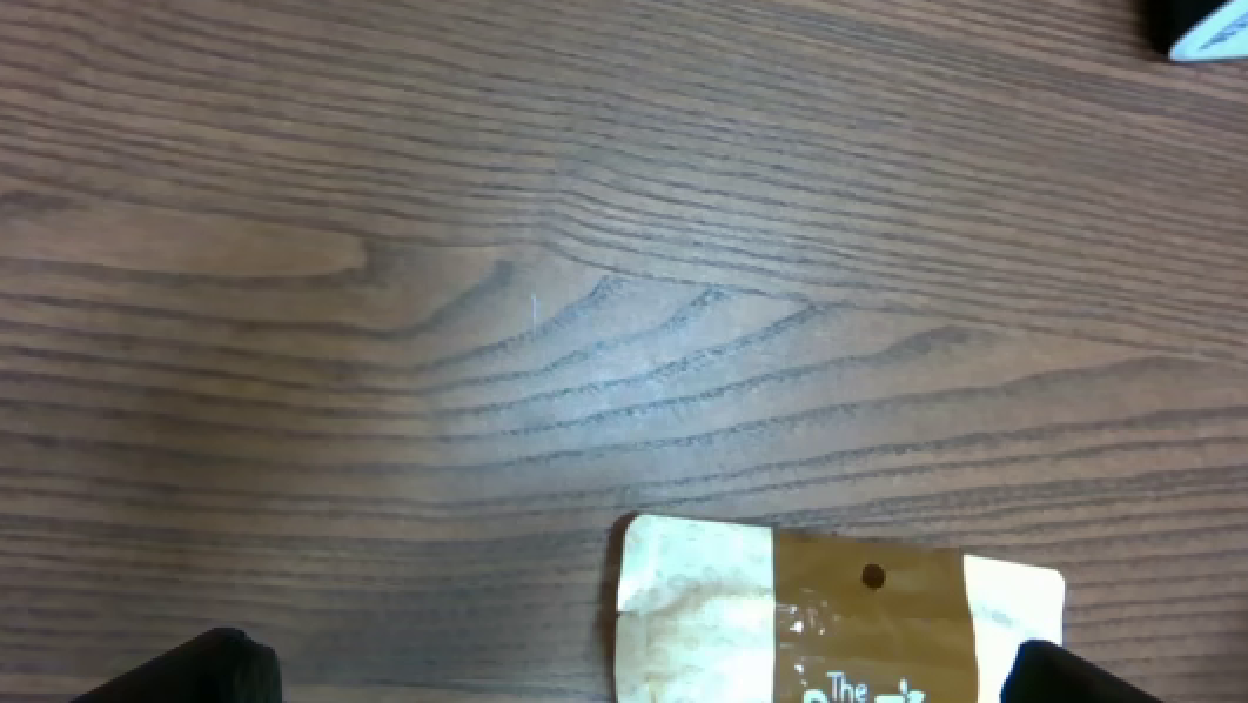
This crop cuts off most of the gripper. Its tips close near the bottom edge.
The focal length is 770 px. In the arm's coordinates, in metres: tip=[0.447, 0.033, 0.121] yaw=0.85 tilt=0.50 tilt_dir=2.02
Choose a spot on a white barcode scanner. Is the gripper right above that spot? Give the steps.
White barcode scanner: at (1244, 17)
Where the gripper would land: (535, 523)
Error right in the image ~ 0.211 m
Error up in the image ~ 0.155 m
Image right, in the arm's axes = (cos(yaw), sin(yaw)) = (cos(0.85), sin(0.85)) = (0.660, 0.751)
Image up, in the arm's axes = (-sin(yaw), cos(yaw)) = (-0.751, 0.660)
Move = error right * image right + error up * image up = 0.211 * (0.660, 0.751) + 0.155 * (-0.751, 0.660) = (0.023, 0.261) m
Goal = tip + move = (0.447, 0.033) + (0.023, 0.261) = (0.470, 0.294) m
Length of the move = sqrt(0.023**2 + 0.261**2) = 0.262 m
Lined up (within 0.02 m)? 0.262 >= 0.02, so no
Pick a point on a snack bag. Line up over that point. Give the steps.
Snack bag: at (814, 650)
Where the gripper would land: (535, 523)
Error right in the image ~ 0.076 m
Error up in the image ~ -0.034 m
Image right, in the arm's axes = (cos(yaw), sin(yaw)) = (cos(0.85), sin(0.85)) = (0.660, 0.751)
Image up, in the arm's axes = (-sin(yaw), cos(yaw)) = (-0.751, 0.660)
Move = error right * image right + error up * image up = 0.076 * (0.660, 0.751) + (-0.034) * (-0.751, 0.660) = (0.076, 0.035) m
Goal = tip + move = (0.447, 0.033) + (0.076, 0.035) = (0.523, 0.068) m
Length of the move = sqrt(0.076**2 + 0.035**2) = 0.084 m
Already lined up (within 0.02 m)? 0.084 >= 0.02, so no
